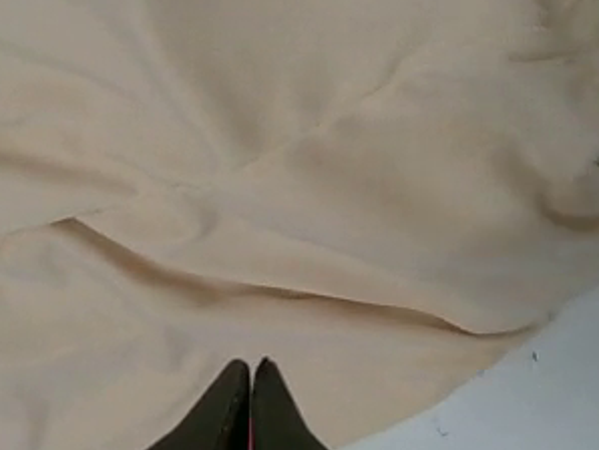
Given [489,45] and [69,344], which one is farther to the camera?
[69,344]

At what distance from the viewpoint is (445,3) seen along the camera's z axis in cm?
24.7

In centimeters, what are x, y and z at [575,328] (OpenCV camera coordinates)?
(9.9, 3.7, 28.1)

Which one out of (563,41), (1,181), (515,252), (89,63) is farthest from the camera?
(1,181)

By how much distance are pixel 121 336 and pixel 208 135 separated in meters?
0.109

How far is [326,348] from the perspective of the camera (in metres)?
0.304

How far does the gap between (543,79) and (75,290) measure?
0.206 meters

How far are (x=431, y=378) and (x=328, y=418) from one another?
51 mm

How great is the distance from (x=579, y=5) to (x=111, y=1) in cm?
15.7

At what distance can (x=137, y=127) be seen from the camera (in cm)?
29.8

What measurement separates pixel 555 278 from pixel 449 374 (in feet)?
0.192

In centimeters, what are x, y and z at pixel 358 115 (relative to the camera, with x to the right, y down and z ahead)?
(1.9, -3.5, 26.1)

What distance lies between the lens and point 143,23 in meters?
0.280

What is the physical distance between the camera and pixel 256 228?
292mm

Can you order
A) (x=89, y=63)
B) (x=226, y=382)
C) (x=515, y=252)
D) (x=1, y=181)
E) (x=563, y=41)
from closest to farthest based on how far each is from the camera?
1. (x=226, y=382)
2. (x=563, y=41)
3. (x=515, y=252)
4. (x=89, y=63)
5. (x=1, y=181)

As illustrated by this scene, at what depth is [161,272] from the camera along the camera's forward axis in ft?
1.038

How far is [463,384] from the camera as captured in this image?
0.306m

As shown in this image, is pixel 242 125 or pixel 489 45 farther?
pixel 242 125

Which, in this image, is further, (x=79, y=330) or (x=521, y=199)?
(x=79, y=330)

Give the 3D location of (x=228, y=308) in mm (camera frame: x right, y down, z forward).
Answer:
(-28, 33, 309)

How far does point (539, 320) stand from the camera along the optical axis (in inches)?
11.17

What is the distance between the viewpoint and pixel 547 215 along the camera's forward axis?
0.259 metres

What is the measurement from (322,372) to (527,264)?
93 mm
